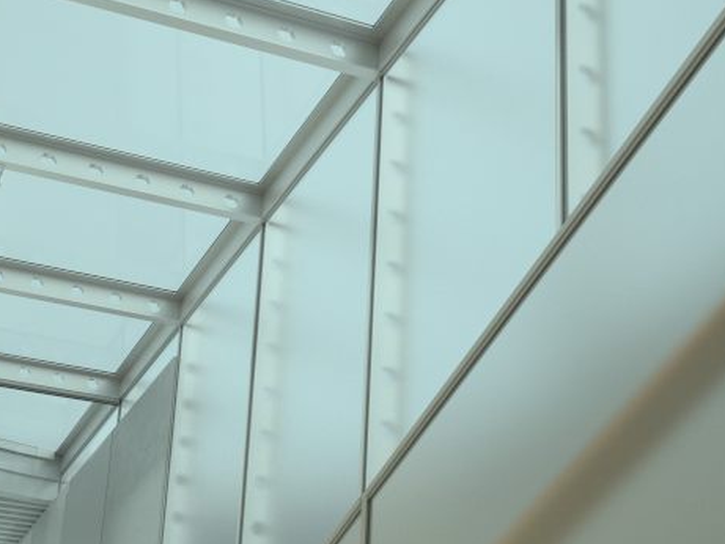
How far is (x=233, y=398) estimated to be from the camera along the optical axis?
8617mm

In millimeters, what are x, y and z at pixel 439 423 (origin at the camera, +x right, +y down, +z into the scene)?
(125, 246, 2174)

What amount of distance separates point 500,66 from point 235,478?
10.6ft

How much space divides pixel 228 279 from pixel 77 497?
289 cm

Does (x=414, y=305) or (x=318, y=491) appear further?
(x=318, y=491)

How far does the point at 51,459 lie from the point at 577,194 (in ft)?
23.2

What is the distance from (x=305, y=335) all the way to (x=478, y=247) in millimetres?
1978

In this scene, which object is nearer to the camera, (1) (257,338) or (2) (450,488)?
(2) (450,488)

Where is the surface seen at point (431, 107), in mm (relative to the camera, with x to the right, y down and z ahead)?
(326, -764, 6793)

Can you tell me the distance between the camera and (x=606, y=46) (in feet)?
17.6

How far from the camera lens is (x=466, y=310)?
5848 mm

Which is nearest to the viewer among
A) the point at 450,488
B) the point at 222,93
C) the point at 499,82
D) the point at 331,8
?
the point at 450,488

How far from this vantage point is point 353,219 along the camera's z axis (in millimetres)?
7413

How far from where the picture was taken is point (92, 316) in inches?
420

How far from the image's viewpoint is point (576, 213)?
1943 mm

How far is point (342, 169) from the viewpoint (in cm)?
778

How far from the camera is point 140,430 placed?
10592mm

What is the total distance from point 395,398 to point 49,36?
9.57 feet

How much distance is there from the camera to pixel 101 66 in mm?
7815

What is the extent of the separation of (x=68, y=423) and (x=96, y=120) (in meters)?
3.87

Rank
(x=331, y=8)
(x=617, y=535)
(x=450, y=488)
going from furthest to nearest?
1. (x=331, y=8)
2. (x=450, y=488)
3. (x=617, y=535)

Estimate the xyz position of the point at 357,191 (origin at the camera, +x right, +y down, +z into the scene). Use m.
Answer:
(-0.03, -0.41, 7.45)

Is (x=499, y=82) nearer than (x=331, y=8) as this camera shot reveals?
Yes
